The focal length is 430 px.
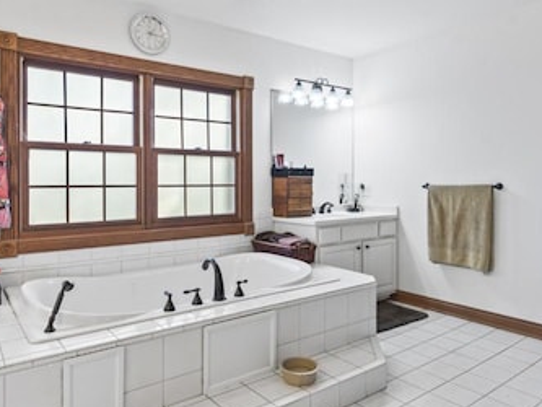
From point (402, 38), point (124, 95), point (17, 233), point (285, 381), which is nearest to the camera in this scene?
point (285, 381)

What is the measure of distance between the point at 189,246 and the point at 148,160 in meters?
0.77

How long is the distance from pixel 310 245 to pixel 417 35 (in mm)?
2226

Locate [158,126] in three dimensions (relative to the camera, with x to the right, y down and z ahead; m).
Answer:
(-0.93, -0.64, 3.51)

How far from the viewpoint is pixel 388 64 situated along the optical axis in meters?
4.42

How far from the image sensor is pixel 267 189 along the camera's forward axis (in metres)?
4.07

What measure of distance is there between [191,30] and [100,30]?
29.6 inches

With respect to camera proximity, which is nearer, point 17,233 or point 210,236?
point 17,233

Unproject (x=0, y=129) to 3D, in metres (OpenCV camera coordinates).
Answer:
(-1.70, -0.47, 2.66)

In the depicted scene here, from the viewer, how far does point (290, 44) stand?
421cm

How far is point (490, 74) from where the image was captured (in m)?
3.60

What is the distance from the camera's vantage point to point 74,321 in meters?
2.06

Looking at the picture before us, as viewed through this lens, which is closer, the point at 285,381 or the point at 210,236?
the point at 285,381

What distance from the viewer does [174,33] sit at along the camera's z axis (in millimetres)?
3417

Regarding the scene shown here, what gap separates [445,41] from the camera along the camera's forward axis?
391 centimetres

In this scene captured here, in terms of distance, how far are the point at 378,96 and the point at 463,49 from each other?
952 mm

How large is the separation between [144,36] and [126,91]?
442mm

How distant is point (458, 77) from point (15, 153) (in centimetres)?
358

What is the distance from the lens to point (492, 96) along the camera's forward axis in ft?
11.8

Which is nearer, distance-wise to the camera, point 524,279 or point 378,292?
point 524,279

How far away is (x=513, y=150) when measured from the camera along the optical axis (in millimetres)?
3490

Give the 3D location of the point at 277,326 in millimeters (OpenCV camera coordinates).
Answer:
(33, 697, 2482)

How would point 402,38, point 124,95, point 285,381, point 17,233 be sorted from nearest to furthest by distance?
point 285,381 < point 17,233 < point 124,95 < point 402,38
